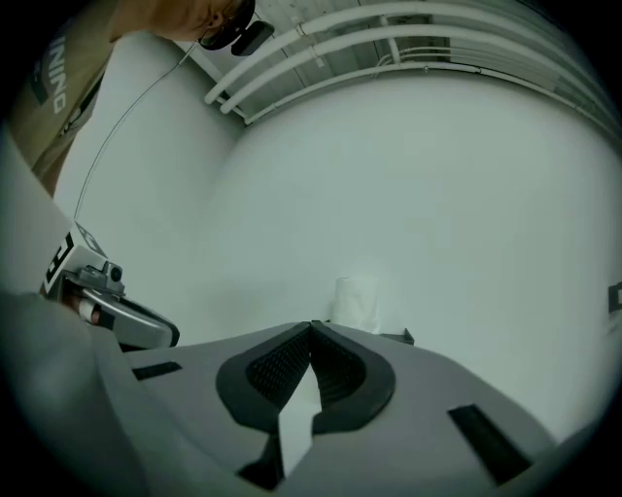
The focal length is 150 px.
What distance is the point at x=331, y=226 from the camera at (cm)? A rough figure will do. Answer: 41 cm.
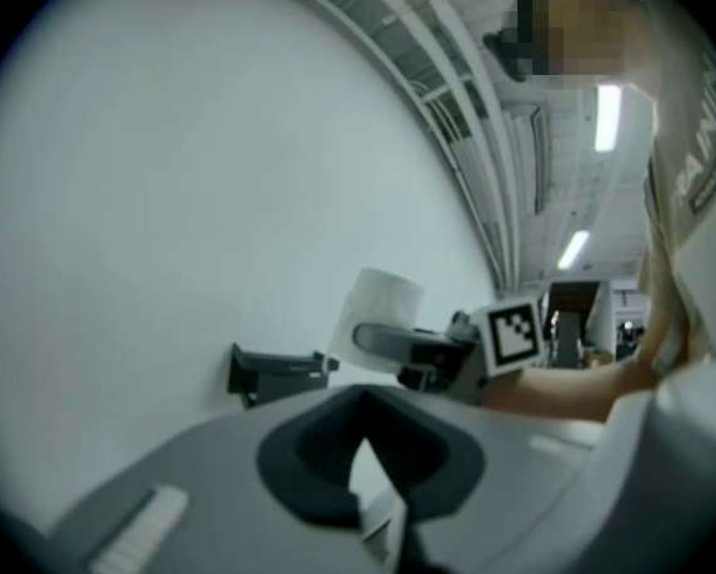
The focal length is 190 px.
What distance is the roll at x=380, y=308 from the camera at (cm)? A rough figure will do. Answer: 19 cm.
